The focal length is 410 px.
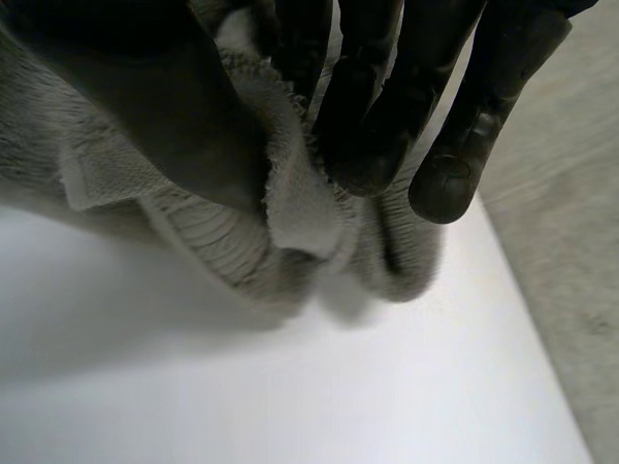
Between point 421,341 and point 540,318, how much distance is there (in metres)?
0.340

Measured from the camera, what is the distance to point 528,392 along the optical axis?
0.440 meters

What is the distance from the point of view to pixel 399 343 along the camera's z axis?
0.279 metres

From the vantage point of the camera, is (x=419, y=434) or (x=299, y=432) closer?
(x=299, y=432)

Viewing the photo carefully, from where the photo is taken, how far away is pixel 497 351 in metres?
0.423

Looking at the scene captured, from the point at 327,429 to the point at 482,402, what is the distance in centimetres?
20.5

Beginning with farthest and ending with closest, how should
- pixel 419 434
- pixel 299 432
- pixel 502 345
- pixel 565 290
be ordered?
1. pixel 565 290
2. pixel 502 345
3. pixel 419 434
4. pixel 299 432

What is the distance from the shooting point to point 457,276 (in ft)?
1.399

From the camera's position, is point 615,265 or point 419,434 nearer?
point 419,434

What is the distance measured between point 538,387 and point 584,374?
0.095 metres

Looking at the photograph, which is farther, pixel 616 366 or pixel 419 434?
pixel 616 366

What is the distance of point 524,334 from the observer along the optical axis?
1.681 ft

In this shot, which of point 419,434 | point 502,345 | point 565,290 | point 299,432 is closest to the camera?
point 299,432

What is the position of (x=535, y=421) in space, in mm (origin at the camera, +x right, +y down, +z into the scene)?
(236, 197, 421)

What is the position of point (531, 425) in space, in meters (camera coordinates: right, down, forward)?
(0.224, 0.195, 0.408)

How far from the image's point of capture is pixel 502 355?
1.407ft

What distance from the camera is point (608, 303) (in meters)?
0.503

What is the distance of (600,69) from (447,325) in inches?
17.41

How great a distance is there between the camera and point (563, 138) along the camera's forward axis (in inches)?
21.83

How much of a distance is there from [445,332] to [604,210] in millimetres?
333

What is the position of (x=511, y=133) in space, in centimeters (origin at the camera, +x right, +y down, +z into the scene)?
(30.3, -14.8, 60.3)

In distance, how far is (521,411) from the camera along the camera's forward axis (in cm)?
40.4

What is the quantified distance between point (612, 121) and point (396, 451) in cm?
52.1
